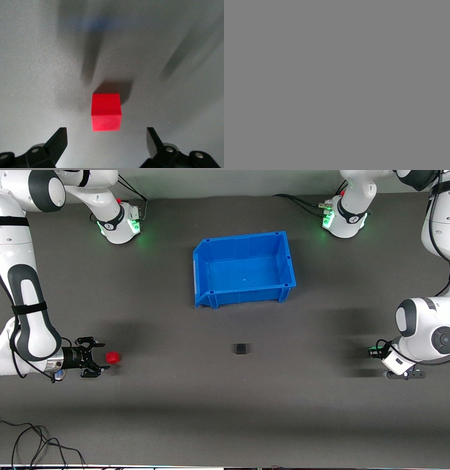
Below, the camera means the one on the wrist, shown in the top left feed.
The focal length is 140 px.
Is the red cube seen at (106, 116)'s width bigger than 2 cm? -> yes
Let me know the depth of the red cube seen at (106, 116). Use centimetres. -> 15.0
